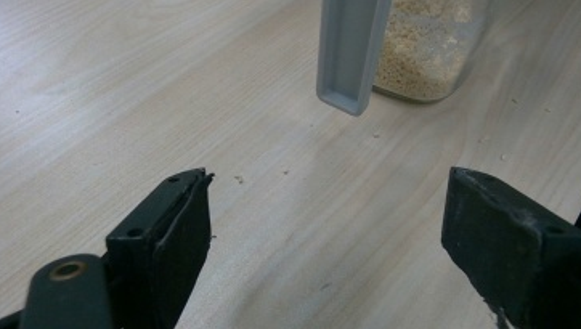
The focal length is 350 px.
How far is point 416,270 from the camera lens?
130 mm

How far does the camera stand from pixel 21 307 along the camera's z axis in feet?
0.425

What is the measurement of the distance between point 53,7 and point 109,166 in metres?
0.148

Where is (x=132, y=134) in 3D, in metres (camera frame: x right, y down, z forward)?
(-0.077, -0.015, 0.172)

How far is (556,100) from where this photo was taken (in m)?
0.171

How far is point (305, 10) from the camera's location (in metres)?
0.221

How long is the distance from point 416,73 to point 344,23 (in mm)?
56

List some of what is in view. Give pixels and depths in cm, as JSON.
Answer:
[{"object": "jar", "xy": [424, 36], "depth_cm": 14.3}]

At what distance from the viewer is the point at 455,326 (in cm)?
11.9

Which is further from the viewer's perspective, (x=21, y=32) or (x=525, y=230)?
(x=21, y=32)

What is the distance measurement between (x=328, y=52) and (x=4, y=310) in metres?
0.152

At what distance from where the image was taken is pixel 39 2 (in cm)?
23.9

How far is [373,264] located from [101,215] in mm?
113

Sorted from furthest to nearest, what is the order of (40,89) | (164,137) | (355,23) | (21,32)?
1. (21,32)
2. (40,89)
3. (164,137)
4. (355,23)

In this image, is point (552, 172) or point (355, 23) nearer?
point (355, 23)

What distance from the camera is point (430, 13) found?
0.440 ft

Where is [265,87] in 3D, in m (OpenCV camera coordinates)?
(-0.013, -0.041, 0.185)

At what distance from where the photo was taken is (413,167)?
0.505ft
